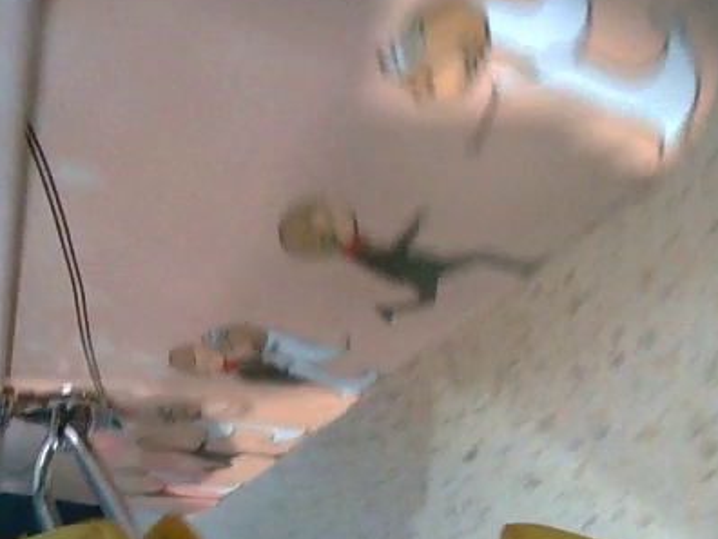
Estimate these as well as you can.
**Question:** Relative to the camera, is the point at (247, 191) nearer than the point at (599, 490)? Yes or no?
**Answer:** yes

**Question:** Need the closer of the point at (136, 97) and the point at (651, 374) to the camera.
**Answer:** the point at (136, 97)

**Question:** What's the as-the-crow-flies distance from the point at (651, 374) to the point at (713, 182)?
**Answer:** roughly 4 cm

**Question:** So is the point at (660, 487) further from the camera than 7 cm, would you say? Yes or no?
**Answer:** yes

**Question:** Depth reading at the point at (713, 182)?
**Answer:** roughly 15 cm

